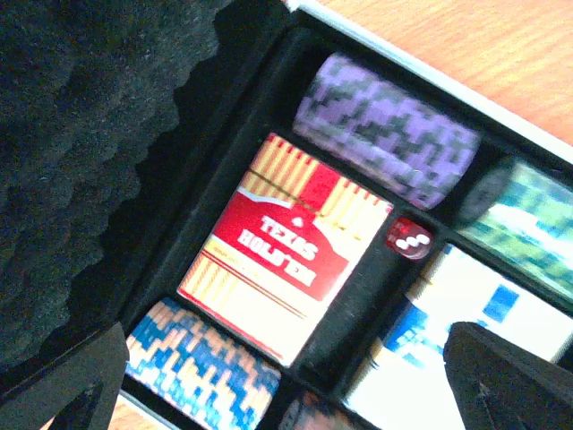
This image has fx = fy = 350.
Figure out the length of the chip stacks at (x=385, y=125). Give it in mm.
71 mm
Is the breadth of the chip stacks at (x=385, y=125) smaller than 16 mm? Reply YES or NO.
NO
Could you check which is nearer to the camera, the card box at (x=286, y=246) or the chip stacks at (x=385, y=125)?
The chip stacks
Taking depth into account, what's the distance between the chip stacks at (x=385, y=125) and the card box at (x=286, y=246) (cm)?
6.8 cm
